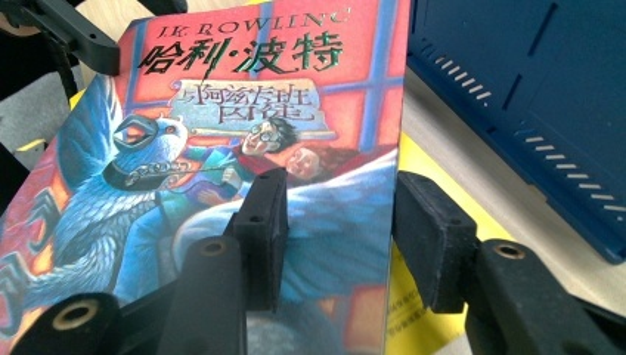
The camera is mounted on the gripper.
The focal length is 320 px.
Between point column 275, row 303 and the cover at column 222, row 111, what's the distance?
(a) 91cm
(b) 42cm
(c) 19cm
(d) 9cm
(d)
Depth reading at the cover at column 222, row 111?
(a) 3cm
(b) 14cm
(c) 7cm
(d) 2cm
(b)
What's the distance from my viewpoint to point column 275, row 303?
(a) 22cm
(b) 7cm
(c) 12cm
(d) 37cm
(b)
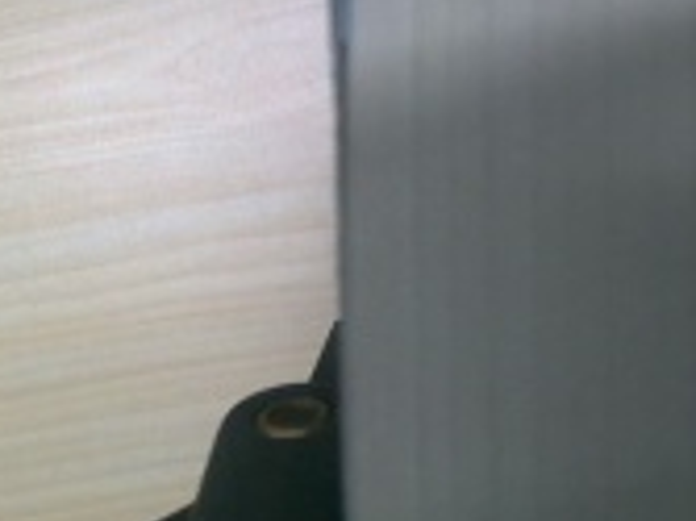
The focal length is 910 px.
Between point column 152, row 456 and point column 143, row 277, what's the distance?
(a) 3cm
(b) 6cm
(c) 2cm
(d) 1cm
(b)
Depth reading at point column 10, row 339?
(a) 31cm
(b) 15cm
(a)
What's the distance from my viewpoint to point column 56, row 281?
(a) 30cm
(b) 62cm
(a)
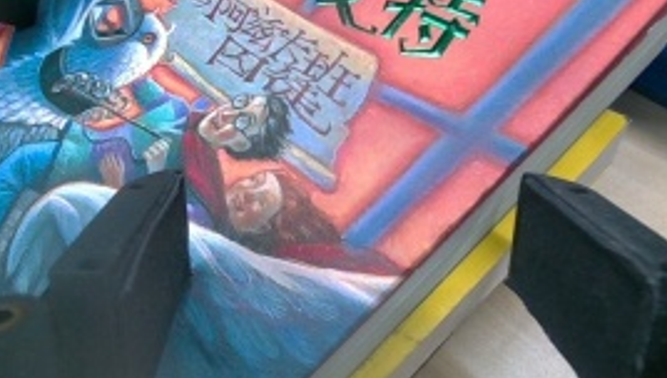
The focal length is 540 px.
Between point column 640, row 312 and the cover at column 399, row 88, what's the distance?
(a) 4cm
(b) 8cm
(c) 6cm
(c)
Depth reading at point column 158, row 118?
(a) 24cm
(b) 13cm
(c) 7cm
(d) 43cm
(b)
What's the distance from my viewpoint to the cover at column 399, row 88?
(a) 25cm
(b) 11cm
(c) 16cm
(b)
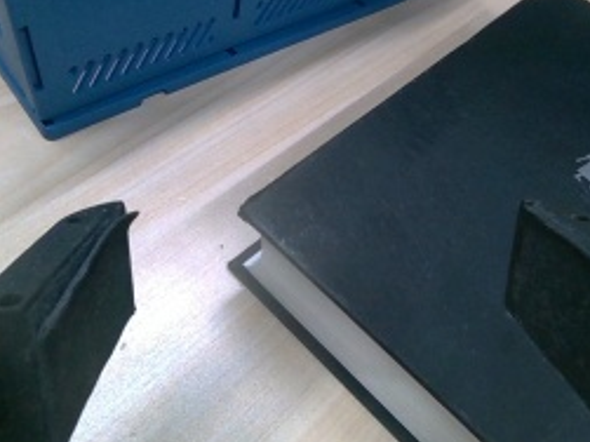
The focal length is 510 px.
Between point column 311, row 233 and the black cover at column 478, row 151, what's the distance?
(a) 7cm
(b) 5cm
(a)
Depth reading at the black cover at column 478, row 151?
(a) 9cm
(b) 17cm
(b)
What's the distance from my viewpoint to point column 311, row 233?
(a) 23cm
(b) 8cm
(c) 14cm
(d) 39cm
(c)
